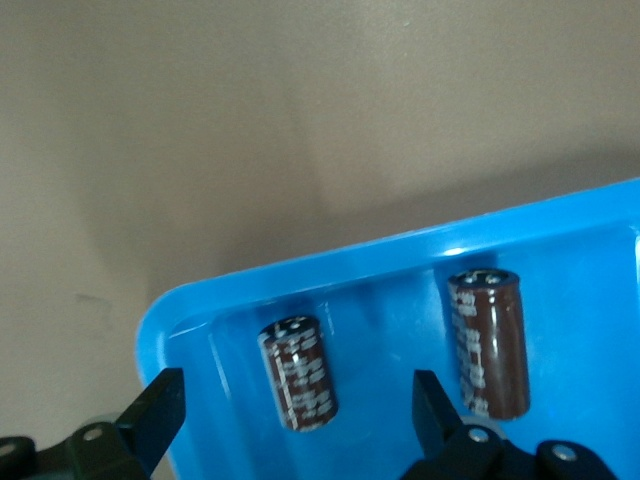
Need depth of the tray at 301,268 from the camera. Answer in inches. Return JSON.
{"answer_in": 6.4}
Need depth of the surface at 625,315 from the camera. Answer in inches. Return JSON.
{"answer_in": 7.1}
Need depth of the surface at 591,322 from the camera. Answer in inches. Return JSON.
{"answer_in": 7.2}
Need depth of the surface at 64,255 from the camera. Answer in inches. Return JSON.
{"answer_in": 8.2}
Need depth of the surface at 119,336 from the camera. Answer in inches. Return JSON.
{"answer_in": 8.4}
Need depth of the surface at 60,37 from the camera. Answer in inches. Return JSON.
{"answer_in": 7.3}
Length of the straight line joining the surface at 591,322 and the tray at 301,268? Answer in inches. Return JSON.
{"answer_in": 5.6}
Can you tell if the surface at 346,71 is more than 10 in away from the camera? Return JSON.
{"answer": false}
